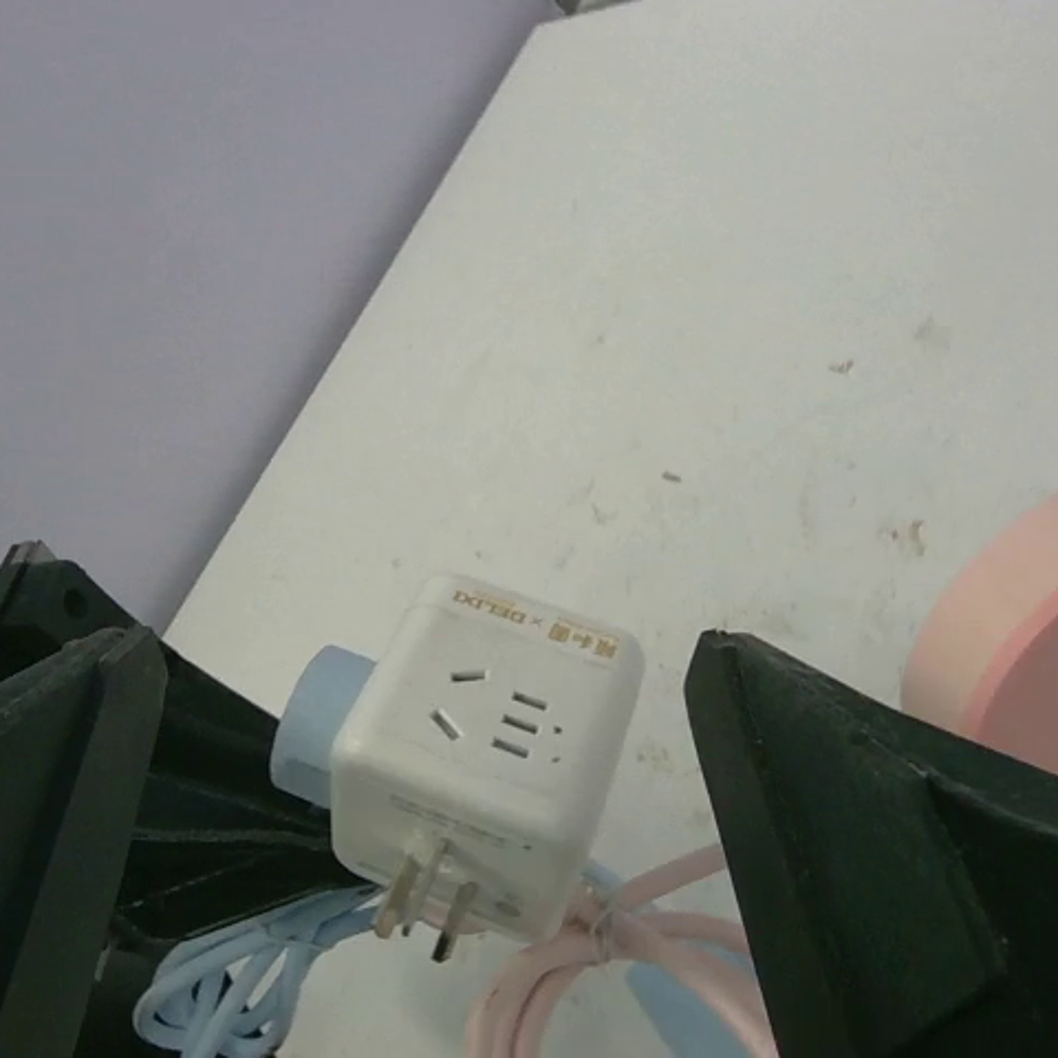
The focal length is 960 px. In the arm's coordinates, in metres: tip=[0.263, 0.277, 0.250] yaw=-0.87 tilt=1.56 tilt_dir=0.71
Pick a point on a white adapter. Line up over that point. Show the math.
White adapter: pixel (477, 748)
Where the gripper would land: (971, 964)
Gap right in the picture: about -0.024 m
Gap up in the picture: about 0.006 m
Picture right, in the arm's axes = (cos(yaw), sin(yaw)) = (cos(-0.87), sin(-0.87)) = (0.645, -0.764)
Picture up, in the arm's axes = (-sin(yaw), cos(yaw)) = (0.764, 0.645)
Move = gap right * picture right + gap up * picture up = -0.024 * (0.645, -0.764) + 0.006 * (0.764, 0.645) = (-0.011, 0.022) m
Goal = tip + move = (0.263, 0.277) + (-0.011, 0.022) = (0.252, 0.299) m
Length of the move = sqrt((-0.011)^2 + 0.022^2) = 0.025 m
Lined up before the move (within 0.02 m)? 0.025 >= 0.02, so no
